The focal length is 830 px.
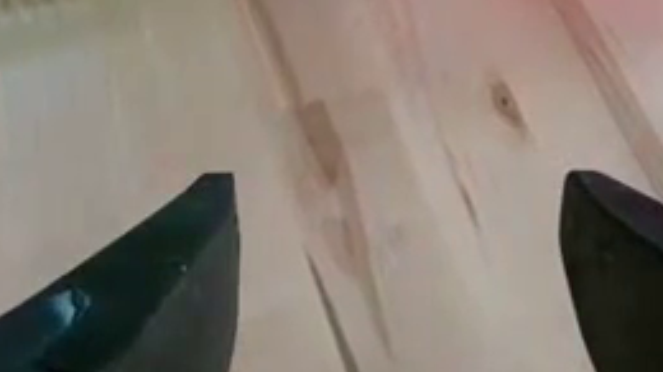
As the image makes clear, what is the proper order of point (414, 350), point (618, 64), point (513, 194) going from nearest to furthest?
point (414, 350), point (513, 194), point (618, 64)

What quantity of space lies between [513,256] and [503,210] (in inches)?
0.61

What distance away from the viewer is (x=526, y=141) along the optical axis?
0.285 m

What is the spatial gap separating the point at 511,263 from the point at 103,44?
156 mm

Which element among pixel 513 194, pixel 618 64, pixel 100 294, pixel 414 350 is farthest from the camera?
pixel 618 64

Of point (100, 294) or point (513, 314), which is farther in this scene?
point (513, 314)

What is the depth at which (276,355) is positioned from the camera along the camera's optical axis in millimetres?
252

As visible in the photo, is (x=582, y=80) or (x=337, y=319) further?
(x=582, y=80)

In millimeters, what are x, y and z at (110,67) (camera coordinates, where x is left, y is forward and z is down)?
(76, 283, -41)

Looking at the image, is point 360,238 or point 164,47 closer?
point 360,238

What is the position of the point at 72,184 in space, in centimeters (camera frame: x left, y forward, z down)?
(8.2, 26.6, -0.1)

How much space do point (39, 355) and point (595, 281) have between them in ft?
0.205

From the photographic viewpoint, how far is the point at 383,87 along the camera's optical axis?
0.947ft

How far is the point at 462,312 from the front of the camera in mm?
261

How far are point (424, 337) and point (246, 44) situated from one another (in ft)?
0.383

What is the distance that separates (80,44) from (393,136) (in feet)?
0.371

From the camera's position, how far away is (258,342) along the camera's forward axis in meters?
0.252

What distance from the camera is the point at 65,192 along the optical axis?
265 mm

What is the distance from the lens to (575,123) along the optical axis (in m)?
0.289

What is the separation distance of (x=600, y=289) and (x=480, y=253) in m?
0.172

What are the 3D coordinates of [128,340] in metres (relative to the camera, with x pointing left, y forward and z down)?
(0.015, 0.066, 0.012)

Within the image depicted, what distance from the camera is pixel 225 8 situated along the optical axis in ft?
0.972

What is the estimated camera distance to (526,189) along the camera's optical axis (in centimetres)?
27.9
